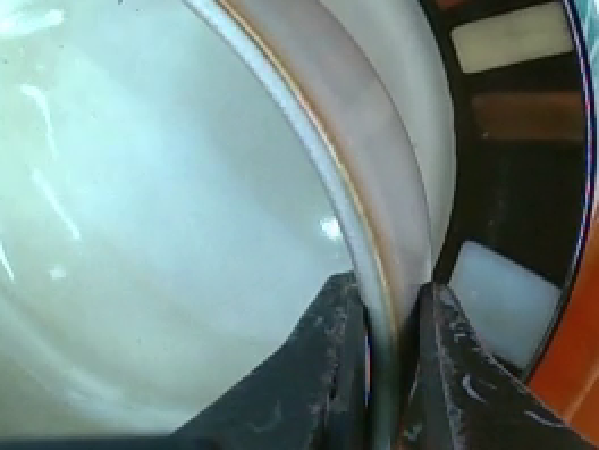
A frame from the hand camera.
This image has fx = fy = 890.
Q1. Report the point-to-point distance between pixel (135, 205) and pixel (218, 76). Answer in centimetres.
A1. 3 centimetres.

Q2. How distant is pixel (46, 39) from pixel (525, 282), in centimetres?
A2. 12 centimetres.

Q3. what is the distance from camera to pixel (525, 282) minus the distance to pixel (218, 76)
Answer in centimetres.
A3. 5 centimetres.

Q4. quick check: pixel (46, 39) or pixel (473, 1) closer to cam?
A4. Pixel (46, 39).

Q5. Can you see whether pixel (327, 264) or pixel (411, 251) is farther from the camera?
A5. Pixel (327, 264).

